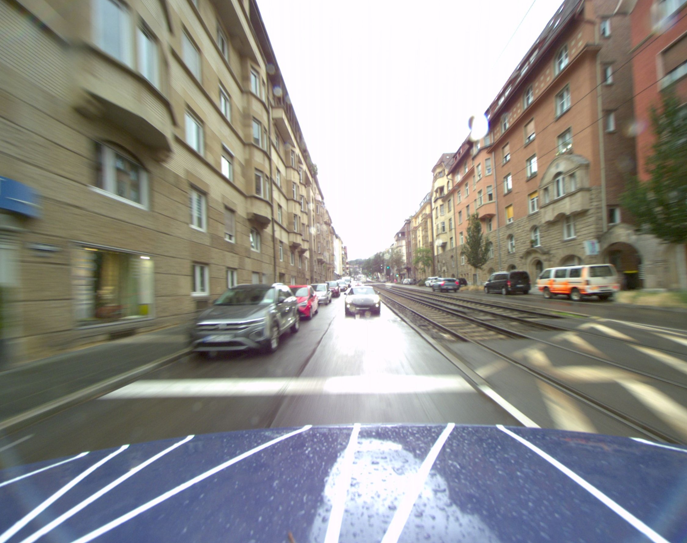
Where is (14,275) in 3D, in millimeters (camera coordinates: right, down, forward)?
(-6292, 90, 5703)

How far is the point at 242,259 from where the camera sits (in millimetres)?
16289

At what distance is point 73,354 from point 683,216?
1998cm

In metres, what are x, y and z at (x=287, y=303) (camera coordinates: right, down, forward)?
(-1.57, 0.95, 8.06)

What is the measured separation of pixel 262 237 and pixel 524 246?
24.4 m

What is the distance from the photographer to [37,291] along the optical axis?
238 inches

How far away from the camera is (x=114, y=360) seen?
6.23 meters

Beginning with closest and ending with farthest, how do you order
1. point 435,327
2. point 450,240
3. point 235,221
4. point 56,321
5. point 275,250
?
point 56,321 → point 435,327 → point 235,221 → point 275,250 → point 450,240

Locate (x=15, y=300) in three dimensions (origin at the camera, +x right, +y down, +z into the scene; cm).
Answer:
(-630, 57, 569)

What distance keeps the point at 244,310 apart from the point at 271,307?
656mm

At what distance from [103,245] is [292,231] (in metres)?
20.2

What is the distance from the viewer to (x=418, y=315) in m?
12.0

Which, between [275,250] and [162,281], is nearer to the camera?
[162,281]

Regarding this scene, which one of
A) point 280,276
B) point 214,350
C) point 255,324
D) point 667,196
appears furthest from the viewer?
point 280,276

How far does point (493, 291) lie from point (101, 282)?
26773 mm

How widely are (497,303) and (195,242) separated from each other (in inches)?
603

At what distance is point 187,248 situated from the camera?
440 inches

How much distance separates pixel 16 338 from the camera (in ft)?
18.5

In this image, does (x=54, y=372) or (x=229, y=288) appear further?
(x=229, y=288)

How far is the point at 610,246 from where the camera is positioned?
1737 cm

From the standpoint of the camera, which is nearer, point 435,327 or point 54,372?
point 54,372

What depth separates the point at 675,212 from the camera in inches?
392

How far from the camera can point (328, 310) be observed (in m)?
15.6
